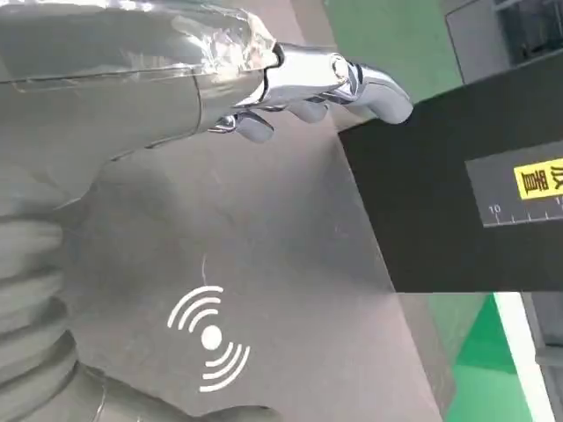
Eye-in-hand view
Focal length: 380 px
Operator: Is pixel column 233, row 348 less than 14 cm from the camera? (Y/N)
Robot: N.
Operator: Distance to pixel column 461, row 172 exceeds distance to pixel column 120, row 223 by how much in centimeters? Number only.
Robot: 5.9
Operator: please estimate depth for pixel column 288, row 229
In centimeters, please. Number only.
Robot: 23.3
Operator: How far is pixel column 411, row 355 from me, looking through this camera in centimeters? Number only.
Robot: 30.4
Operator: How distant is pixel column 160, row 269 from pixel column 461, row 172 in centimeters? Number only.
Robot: 18.0
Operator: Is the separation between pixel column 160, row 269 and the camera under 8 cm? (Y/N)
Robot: N.
